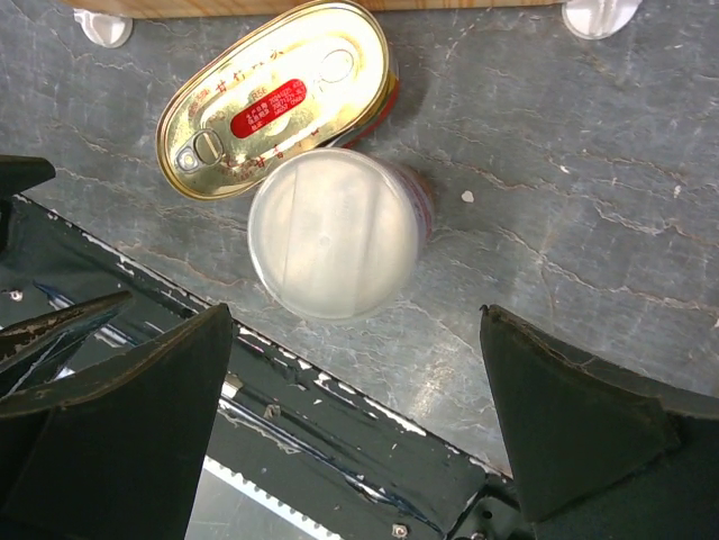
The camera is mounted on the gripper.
Rebuilding this photo as paper cutout layers, should the white-lidded can seen at (340, 225) be placed behind the oval gold can seen at (308, 81)?
A. no
B. yes
Answer:
A
Which is safer from a crop that removes the top part of the photo, the white-lidded can seen at (340, 225) or the oval gold can seen at (308, 81)?
A. the white-lidded can
B. the oval gold can
Answer:
A
In 'the oval gold can seen at (308, 81) is ___ the camera than the white-lidded can seen at (340, 225)', which phrase, closer to or farther from, would make the sentence right?
A. closer to
B. farther from
Answer:
B
